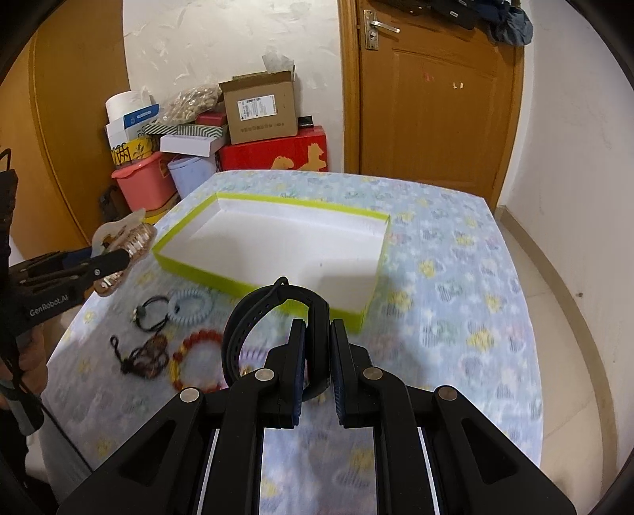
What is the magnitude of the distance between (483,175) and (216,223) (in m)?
1.28

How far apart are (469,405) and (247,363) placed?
0.18 metres

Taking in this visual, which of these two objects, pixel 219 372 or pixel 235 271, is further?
pixel 235 271

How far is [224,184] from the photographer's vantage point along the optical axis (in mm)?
464

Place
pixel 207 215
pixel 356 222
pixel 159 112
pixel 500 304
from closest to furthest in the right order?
pixel 500 304 < pixel 356 222 < pixel 207 215 < pixel 159 112

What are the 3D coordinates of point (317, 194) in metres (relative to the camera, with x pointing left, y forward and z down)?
(-0.003, 0.396, -0.119)

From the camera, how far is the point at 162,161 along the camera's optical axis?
727 mm

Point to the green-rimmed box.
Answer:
(359, 311)

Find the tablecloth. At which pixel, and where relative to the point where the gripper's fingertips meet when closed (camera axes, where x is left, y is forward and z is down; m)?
(456, 277), offset (-0.162, 0.121, -0.023)

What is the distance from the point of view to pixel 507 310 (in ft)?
0.68

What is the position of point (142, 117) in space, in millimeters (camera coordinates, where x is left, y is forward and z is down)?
(683, 640, -585)

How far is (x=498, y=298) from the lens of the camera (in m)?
0.22

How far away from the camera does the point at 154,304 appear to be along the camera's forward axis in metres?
0.25

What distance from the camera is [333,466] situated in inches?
5.14

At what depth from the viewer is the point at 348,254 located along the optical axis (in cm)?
28.5

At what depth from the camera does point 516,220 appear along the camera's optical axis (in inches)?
39.94

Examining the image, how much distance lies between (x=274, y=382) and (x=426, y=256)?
0.26m

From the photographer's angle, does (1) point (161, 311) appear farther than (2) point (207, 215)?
No

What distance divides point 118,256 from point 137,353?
10.4cm
